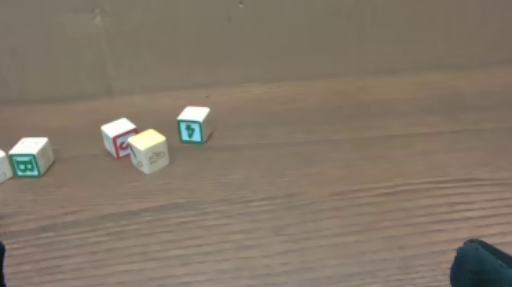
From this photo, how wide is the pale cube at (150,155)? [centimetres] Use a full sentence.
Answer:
The true width of the pale cube at (150,155) is 3.8 centimetres.
